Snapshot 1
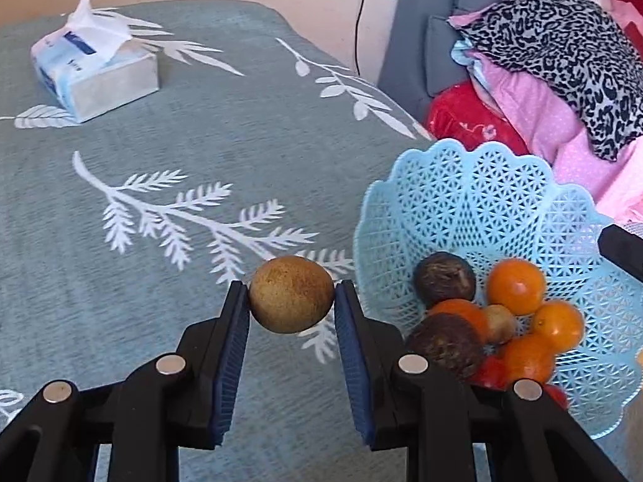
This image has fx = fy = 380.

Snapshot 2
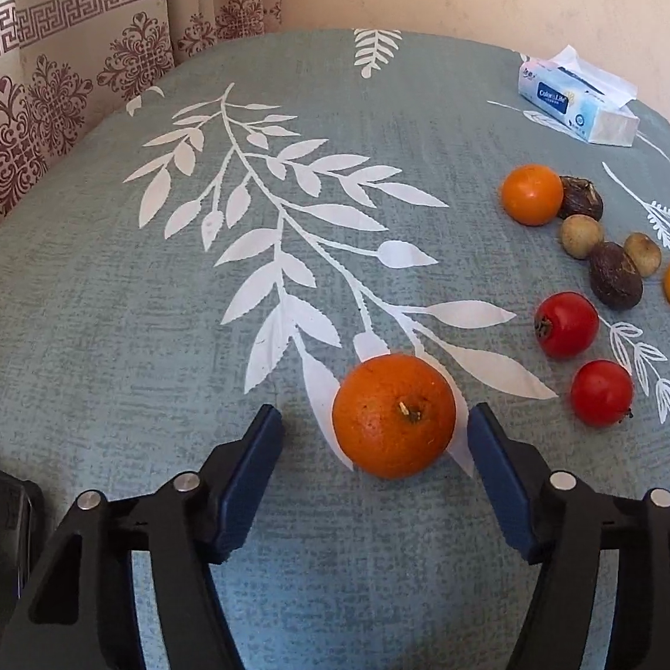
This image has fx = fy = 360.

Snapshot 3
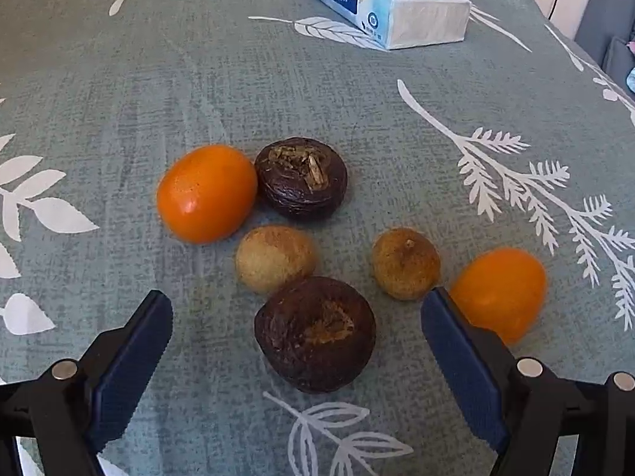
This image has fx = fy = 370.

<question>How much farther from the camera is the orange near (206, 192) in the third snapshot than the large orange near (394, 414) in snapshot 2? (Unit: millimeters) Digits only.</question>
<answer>35</answer>
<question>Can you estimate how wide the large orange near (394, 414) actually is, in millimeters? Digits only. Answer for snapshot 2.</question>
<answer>37</answer>
